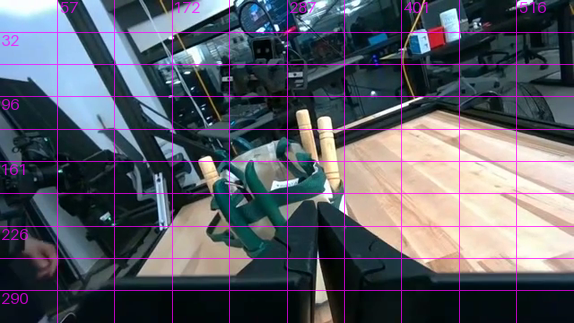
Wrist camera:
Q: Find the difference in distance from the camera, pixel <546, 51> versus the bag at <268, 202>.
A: 317.6 centimetres
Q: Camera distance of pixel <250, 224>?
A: 28.5 centimetres
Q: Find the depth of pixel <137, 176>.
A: 275.6 centimetres
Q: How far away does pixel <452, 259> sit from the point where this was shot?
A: 30.7 centimetres
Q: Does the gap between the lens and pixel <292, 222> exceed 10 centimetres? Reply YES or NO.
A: NO
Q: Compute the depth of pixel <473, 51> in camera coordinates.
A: 247.8 centimetres
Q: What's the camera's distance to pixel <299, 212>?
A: 9.3 centimetres
